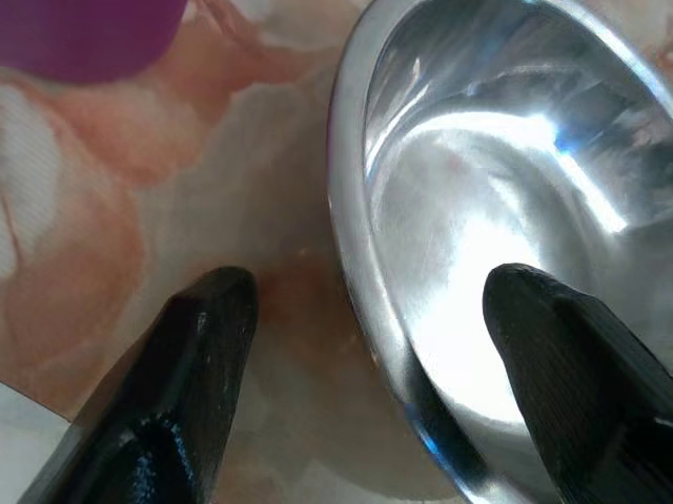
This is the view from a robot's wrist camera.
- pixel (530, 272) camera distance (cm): 9.0
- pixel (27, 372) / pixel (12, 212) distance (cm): 3.6
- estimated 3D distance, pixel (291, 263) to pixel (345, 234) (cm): 4.2
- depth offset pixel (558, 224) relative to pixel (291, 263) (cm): 4.7
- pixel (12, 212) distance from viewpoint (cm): 9.5
